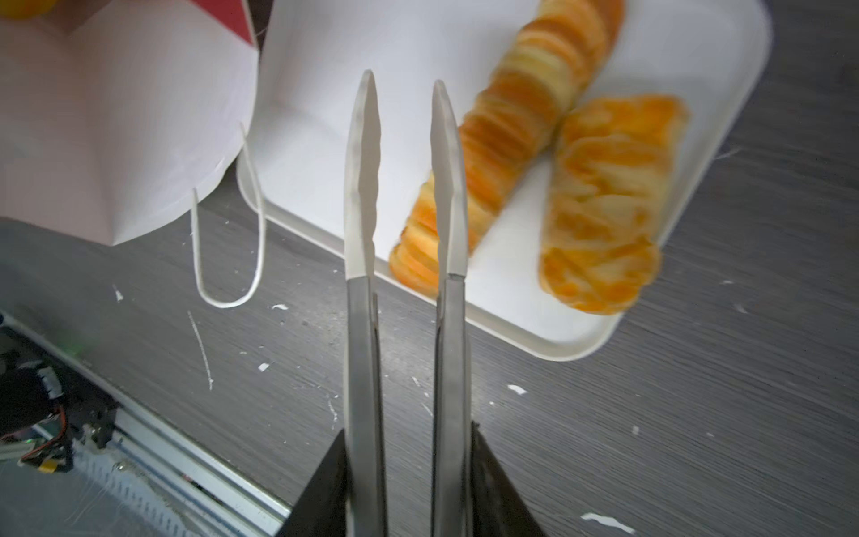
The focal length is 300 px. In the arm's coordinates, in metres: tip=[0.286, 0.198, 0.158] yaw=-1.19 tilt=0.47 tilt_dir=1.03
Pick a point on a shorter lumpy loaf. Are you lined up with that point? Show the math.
Shorter lumpy loaf: at (604, 194)
Spot straight below the gripper: (407, 443)
Offset right in the image ≈ 0.079 m
Offset up in the image ≈ 0.082 m
Image right, in the arm's axes = (cos(yaw), sin(yaw)) = (cos(-1.19), sin(-1.19)) = (0.372, -0.928)
Image up, in the arm's axes = (-sin(yaw), cos(yaw)) = (0.928, 0.372)
Move = offset right × image right + offset up × image up = 0.079 × (0.372, -0.928) + 0.082 × (0.928, 0.372) = (0.105, -0.043) m
Target = tip + move = (0.286, 0.198) + (0.105, -0.043) = (0.391, 0.155) m
Length of the move = √(0.105² + (-0.043)²) = 0.113 m
Lined up (within 0.02 m)? 0.113 ≥ 0.02, so no
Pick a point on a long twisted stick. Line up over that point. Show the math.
Long twisted stick: at (525, 116)
Spot straight below the gripper: (407, 443)
Offset right in the image ≈ 0.039 m
Offset up in the image ≈ 0.127 m
Image right, in the arm's axes = (cos(yaw), sin(yaw)) = (cos(-1.19), sin(-1.19)) = (0.372, -0.928)
Image up, in the arm's axes = (-sin(yaw), cos(yaw)) = (0.928, 0.372)
Move = offset right × image right + offset up × image up = 0.039 × (0.372, -0.928) + 0.127 × (0.928, 0.372) = (0.132, 0.011) m
Target = tip + move = (0.286, 0.198) + (0.132, 0.011) = (0.418, 0.209) m
Length of the move = √(0.132² + 0.011²) = 0.132 m
Already lined up (within 0.02 m)? 0.132 ≥ 0.02, so no
